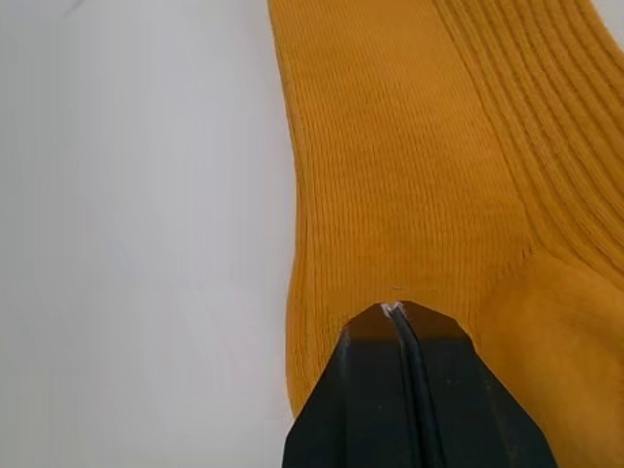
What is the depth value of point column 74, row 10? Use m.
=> About 0.150 m
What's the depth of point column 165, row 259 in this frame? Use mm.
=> About 111 mm
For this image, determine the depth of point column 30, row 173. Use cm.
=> About 12.4 cm
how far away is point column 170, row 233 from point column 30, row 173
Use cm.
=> About 3.8 cm
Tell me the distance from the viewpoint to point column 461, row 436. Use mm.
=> About 58 mm
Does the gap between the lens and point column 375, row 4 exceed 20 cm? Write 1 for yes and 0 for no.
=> 0
